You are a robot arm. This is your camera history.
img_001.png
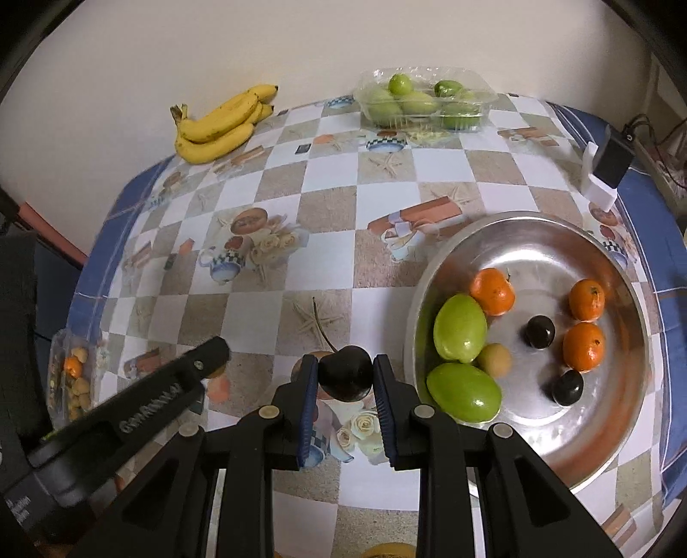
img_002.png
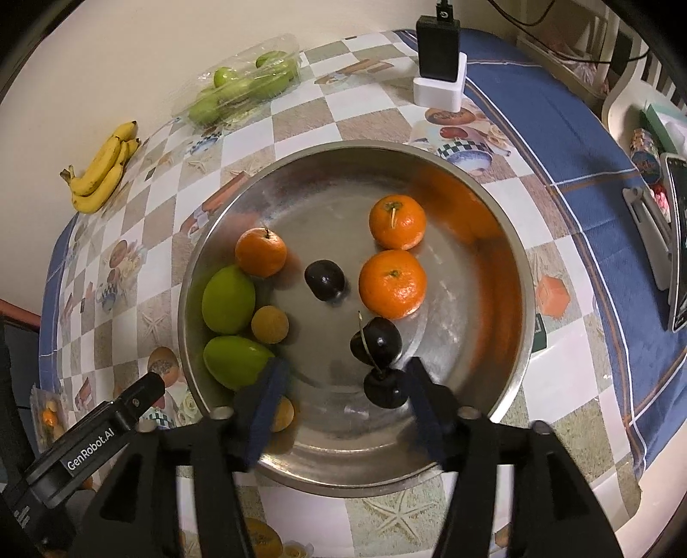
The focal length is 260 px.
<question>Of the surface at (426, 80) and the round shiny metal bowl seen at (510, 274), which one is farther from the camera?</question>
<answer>surface at (426, 80)</answer>
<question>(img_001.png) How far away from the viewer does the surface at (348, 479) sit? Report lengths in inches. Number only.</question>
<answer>6.6</answer>
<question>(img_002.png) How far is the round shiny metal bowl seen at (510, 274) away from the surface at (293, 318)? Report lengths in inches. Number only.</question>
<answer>5.7</answer>
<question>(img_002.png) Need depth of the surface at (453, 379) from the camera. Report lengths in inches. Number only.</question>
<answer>5.8</answer>
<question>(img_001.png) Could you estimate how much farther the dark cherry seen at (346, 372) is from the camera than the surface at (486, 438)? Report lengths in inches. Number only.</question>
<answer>2.0</answer>
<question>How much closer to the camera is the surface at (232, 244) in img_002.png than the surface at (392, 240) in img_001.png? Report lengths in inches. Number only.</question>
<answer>1.7</answer>
